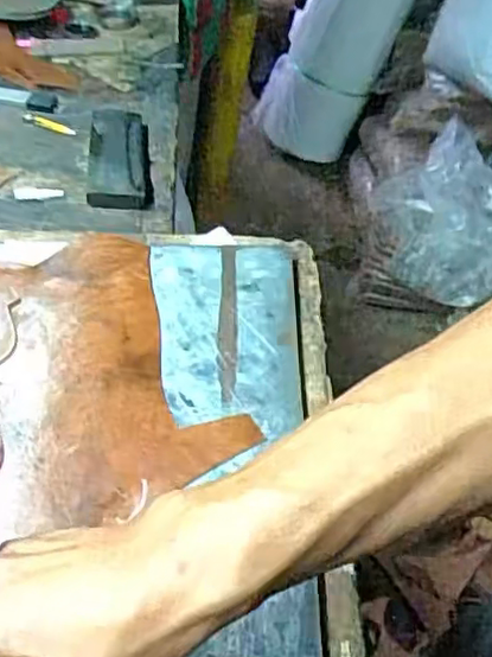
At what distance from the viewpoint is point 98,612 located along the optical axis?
0.846 ft

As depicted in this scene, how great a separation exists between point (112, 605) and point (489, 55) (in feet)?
6.074

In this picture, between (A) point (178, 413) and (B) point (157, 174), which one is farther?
(B) point (157, 174)

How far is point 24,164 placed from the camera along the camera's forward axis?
65.5cm

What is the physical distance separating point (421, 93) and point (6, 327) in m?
1.749

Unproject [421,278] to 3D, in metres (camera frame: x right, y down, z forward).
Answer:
(0.403, -0.117, 1.680)

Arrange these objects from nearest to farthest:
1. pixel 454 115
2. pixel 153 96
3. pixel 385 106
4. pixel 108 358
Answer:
pixel 108 358
pixel 153 96
pixel 454 115
pixel 385 106

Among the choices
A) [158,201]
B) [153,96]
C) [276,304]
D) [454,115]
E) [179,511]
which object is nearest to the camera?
[179,511]

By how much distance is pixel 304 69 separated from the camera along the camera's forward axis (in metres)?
2.238

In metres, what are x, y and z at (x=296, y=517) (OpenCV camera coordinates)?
(0.018, 0.068, 0.264)

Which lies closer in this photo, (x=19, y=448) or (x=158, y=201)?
(x=19, y=448)

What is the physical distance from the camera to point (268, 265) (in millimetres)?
542

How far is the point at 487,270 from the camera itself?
1692 mm

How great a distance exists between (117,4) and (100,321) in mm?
655

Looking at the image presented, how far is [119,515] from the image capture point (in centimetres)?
40.1

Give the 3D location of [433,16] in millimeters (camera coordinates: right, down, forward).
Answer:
(537, -898, 2060)

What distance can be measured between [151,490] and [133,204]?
0.298 metres

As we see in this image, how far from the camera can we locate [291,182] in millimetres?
2122

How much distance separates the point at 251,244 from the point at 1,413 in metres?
0.226

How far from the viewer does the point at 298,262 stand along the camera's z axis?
550 millimetres

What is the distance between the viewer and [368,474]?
0.881 ft

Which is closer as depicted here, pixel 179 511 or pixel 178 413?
pixel 179 511
